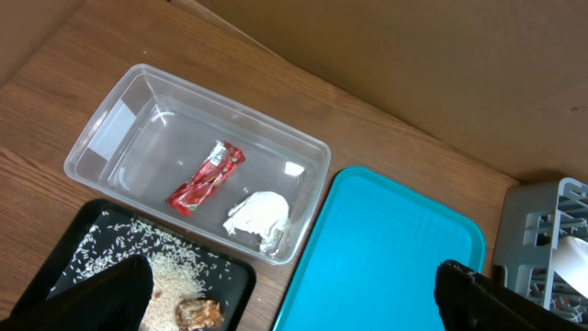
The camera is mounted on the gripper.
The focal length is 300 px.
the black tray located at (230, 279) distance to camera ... 461 millimetres
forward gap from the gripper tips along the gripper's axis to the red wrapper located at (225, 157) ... 365 millimetres
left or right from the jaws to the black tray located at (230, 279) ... left
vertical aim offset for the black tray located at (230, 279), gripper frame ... 289 millimetres down
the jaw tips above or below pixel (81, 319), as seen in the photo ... above
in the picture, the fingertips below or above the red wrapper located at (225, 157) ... below
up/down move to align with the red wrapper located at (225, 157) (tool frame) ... 126 millimetres down
